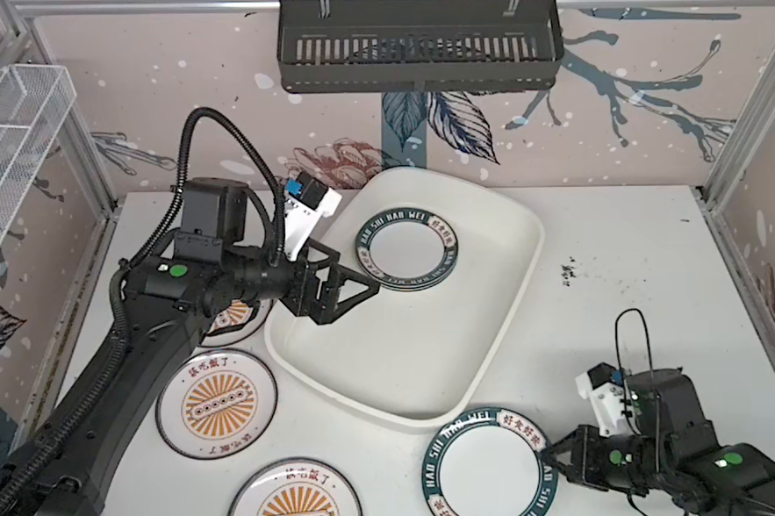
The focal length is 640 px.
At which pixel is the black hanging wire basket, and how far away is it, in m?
(362, 50), 1.070 m
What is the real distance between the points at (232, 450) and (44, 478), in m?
0.489
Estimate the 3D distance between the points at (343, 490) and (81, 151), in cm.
76.3
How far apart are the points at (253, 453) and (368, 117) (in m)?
0.603
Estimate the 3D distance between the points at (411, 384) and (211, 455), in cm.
30.6
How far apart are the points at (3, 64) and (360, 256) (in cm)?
60.6
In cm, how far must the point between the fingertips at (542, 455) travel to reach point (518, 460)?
3.2
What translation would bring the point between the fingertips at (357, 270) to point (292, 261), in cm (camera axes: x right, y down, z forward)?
-6.8, -1.3, -7.7
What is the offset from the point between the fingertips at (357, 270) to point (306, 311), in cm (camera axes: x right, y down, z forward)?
-5.3, 4.2, -8.0
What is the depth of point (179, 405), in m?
0.956
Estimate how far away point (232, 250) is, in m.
0.673
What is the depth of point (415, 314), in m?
1.061
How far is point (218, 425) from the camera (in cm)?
93.6
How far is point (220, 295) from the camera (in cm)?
60.1
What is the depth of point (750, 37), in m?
1.023
